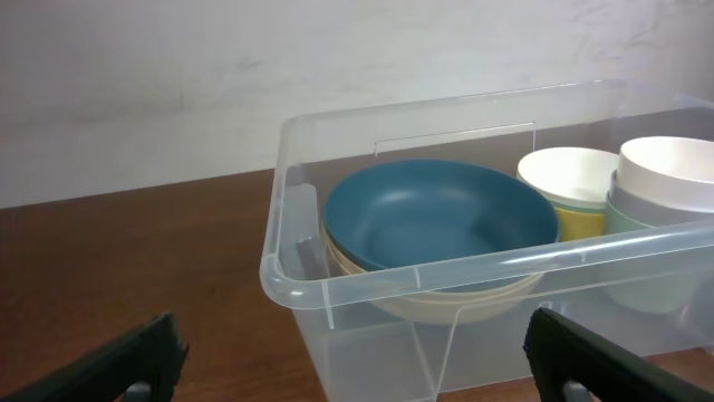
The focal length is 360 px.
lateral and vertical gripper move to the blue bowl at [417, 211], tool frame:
65 millimeters right / 112 millimeters down
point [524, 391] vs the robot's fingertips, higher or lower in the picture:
lower
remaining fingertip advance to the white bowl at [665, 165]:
165 millimeters
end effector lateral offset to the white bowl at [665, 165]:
214 millimeters right
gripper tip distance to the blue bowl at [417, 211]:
309 millimeters
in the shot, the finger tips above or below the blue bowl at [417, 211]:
below
